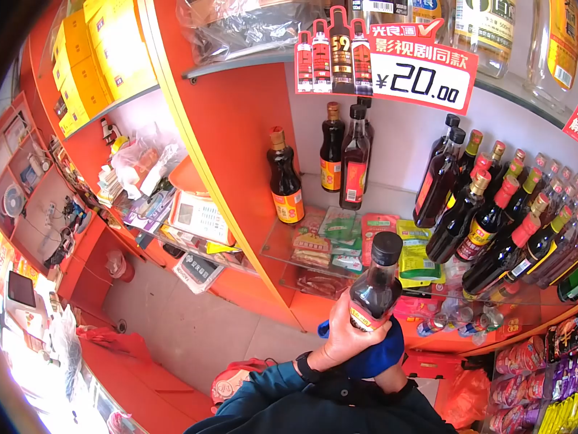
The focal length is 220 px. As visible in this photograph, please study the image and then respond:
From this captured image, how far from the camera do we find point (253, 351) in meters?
1.21

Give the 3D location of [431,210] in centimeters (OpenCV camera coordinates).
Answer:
(32.4, -1.6, 43.2)

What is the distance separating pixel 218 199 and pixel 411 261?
0.53 m

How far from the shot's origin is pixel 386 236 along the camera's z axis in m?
0.20

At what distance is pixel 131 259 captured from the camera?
1638 millimetres

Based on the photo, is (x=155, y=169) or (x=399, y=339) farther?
(x=155, y=169)

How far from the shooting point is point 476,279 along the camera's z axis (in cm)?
31.4

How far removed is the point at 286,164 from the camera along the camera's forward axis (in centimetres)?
42.6

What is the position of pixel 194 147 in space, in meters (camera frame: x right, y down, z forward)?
(-0.132, -0.094, 0.277)

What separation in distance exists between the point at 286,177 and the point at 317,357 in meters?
0.34

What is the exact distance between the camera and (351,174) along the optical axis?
45.4 cm

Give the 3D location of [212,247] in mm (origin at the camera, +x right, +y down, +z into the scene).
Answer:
(-236, 93, 650)

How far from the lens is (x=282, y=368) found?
33.2 cm

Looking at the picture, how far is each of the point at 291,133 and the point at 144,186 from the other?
56.1 centimetres

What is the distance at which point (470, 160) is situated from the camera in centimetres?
35.4

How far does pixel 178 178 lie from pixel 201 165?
1.082ft

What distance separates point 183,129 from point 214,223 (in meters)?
0.30

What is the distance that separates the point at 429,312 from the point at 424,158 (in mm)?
564

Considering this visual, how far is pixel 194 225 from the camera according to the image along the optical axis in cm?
54.7
